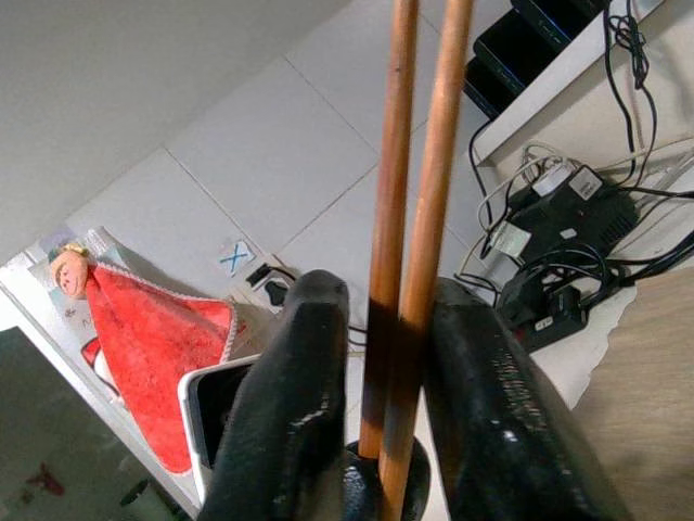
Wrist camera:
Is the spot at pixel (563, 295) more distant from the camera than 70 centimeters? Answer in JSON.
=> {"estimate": false}
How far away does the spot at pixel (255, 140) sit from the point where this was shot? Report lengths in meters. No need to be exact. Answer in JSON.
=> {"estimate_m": 0.86}
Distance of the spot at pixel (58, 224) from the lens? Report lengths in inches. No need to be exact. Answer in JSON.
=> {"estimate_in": 31}
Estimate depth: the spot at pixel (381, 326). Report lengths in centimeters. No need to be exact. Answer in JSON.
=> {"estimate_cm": 9}
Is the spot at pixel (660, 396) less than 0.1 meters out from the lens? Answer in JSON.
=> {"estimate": false}
